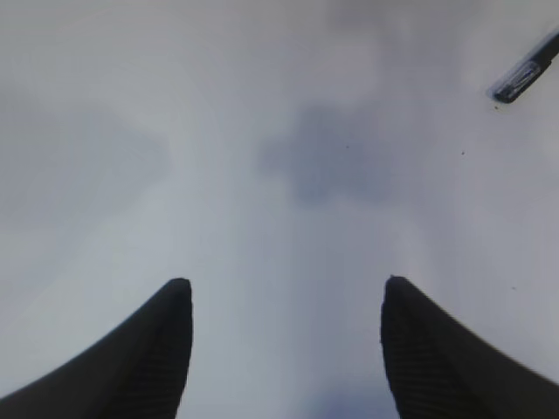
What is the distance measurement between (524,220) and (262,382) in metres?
0.214

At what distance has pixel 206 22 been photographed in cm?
28.0

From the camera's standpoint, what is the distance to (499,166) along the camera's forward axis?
12.05 inches

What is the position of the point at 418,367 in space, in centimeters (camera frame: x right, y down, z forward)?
(3.0, 3.7, 9.3)

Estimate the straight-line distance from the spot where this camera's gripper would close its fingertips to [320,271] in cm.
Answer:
17.0

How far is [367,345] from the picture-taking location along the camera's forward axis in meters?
0.291

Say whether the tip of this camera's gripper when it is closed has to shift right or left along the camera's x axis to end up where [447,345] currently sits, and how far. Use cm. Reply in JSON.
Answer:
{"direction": "right", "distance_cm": 3.0}

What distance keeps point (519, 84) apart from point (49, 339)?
35.1 centimetres

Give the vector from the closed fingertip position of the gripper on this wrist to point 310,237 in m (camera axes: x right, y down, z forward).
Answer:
(0.018, -0.004, 0.166)

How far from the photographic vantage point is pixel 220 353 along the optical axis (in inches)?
10.93

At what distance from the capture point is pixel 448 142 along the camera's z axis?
0.301 meters

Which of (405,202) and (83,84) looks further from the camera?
(405,202)

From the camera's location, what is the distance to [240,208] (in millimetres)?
281

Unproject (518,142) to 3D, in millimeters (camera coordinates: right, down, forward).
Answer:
(169, -38, 308)

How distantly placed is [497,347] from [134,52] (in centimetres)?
31.5

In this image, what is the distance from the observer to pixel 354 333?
11.42 inches

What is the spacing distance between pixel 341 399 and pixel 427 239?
0.401 ft

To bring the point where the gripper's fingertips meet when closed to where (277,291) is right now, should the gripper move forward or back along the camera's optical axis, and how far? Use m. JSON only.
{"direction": "forward", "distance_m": 0.163}

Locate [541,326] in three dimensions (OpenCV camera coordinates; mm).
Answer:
(186, 93, 308)

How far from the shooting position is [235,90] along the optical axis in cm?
28.2

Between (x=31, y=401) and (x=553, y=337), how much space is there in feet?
1.131

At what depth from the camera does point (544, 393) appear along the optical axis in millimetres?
67

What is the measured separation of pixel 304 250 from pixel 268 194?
0.146 feet
